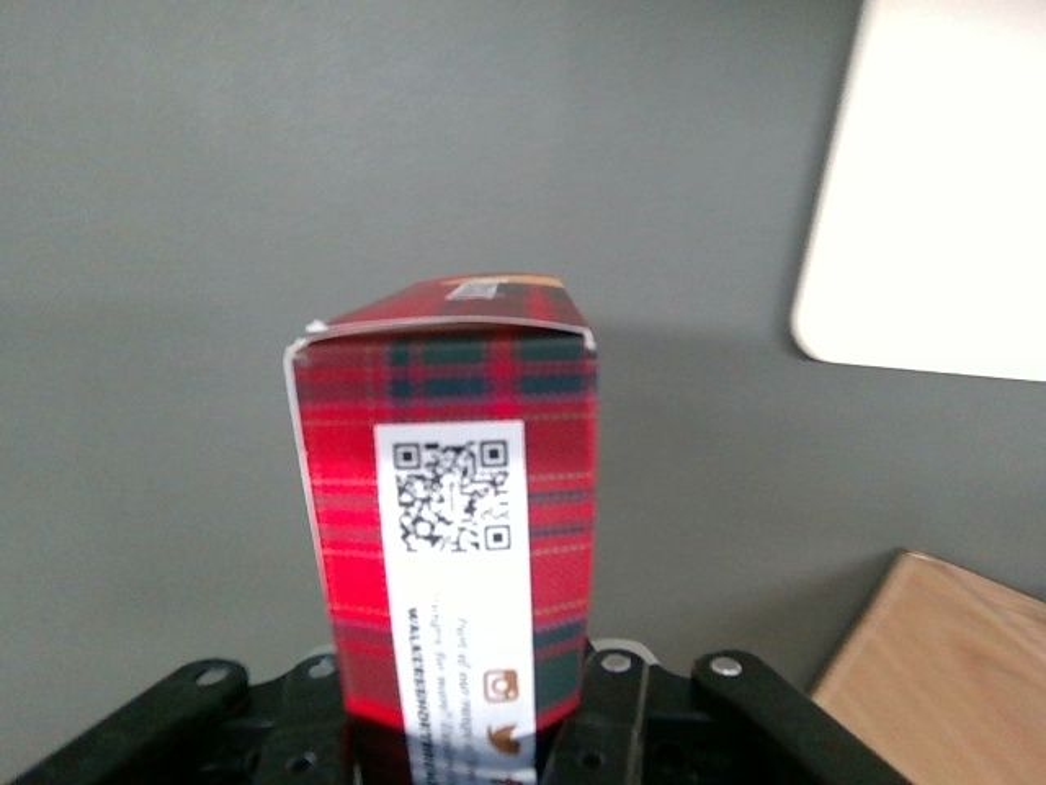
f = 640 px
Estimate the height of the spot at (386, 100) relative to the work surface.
Its height is 0.0 centimetres.

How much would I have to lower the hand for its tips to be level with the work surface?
I'd estimate 30.2 centimetres.

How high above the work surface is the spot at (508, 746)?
It's 35.7 centimetres up.

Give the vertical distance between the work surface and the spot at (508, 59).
Its height is 0.0 centimetres.

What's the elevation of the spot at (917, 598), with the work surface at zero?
It's 4.7 centimetres up.

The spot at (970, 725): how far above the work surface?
Its height is 13.9 centimetres.

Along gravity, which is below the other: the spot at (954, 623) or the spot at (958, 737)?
It's the spot at (954, 623).

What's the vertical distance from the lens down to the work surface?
It's 44.0 centimetres up.

